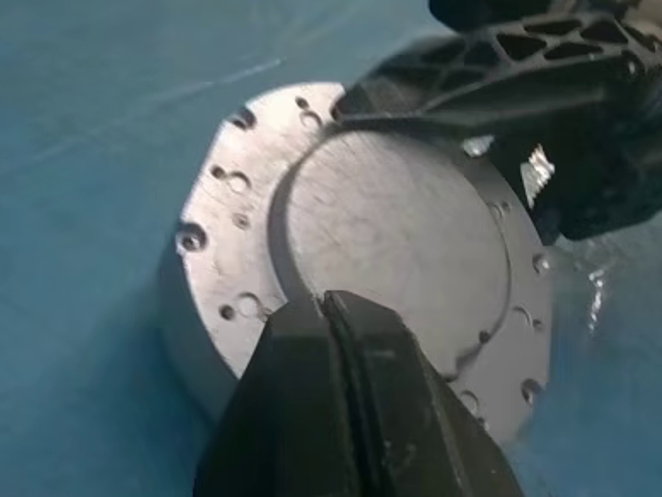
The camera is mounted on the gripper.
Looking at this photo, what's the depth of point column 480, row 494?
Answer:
0.064 m.
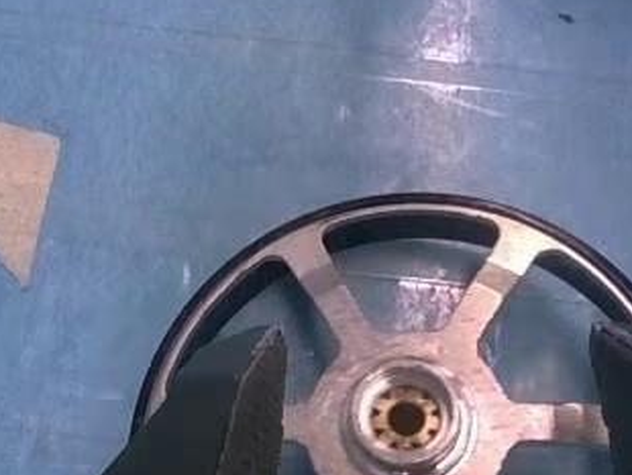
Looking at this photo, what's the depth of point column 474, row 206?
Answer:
0.146 m.
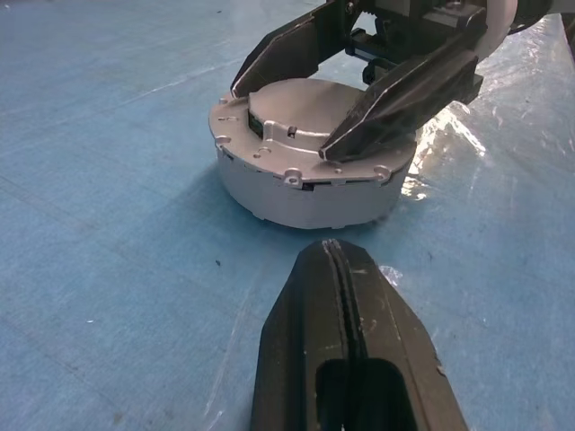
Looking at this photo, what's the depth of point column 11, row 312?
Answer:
0.121 m.
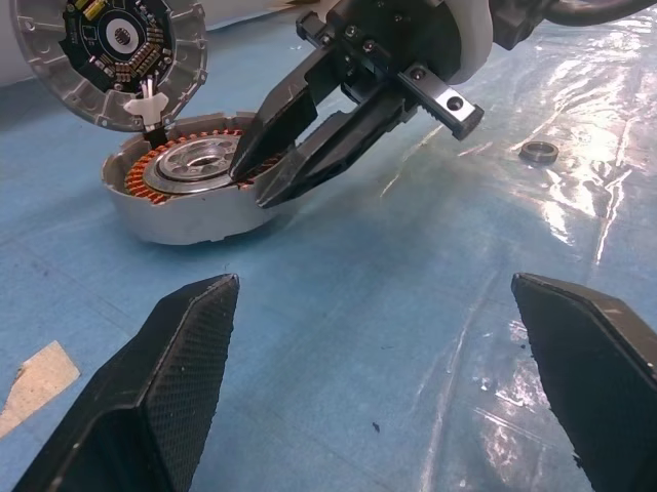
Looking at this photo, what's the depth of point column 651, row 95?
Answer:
0.338 m.
